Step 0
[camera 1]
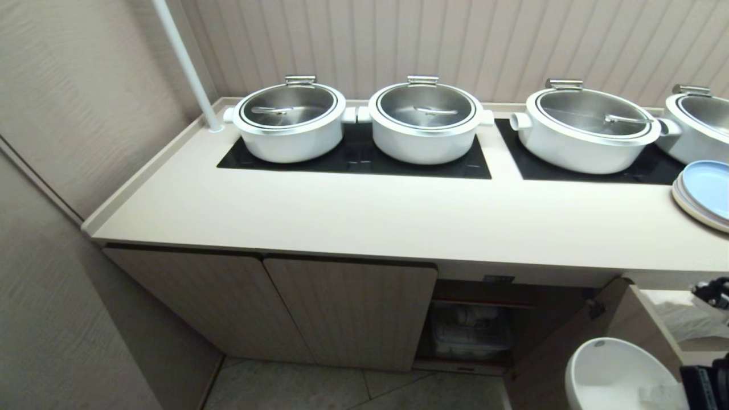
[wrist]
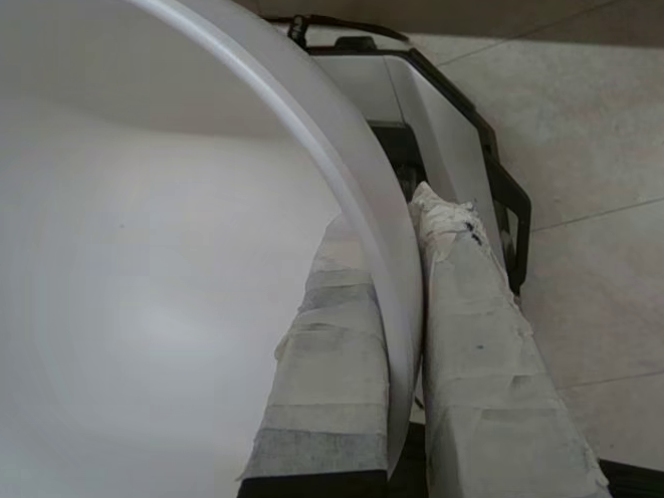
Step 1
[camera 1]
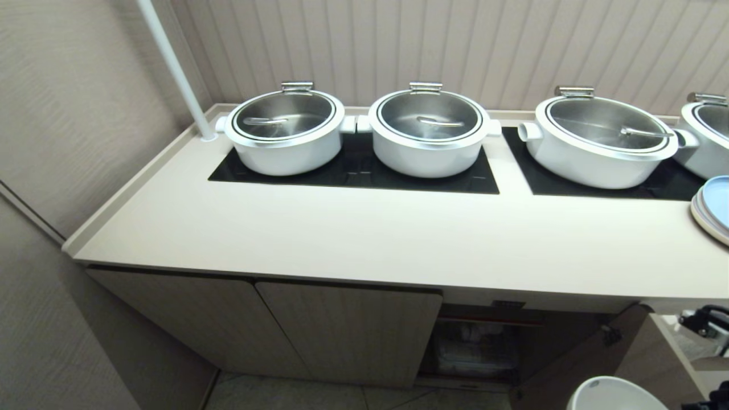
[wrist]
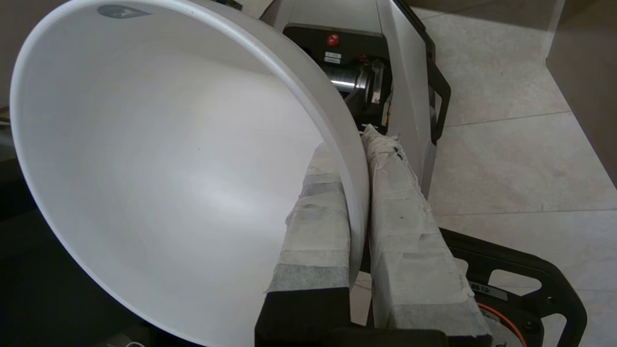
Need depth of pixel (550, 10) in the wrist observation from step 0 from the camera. 105 cm
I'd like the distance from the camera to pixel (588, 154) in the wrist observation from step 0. 112 cm
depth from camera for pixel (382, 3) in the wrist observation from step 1 83 cm
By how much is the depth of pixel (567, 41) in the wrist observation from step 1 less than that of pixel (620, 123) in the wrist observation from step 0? 31 cm
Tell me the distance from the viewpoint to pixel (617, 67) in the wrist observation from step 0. 105 cm
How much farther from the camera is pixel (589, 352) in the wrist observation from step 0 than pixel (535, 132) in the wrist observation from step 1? 19 cm
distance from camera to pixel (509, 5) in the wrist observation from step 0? 106 cm
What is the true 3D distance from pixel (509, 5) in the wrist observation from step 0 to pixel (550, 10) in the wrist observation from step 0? 7 cm
